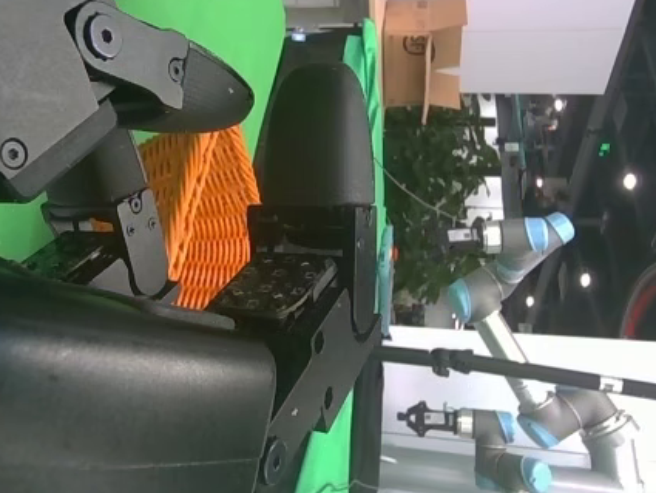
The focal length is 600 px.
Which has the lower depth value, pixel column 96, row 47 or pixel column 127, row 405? pixel column 127, row 405
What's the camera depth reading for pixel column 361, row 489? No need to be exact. 1.2 m
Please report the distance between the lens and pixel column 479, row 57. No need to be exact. 2.7 m
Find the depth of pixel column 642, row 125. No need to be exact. 5.3 m
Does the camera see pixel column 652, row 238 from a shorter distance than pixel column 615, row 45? no
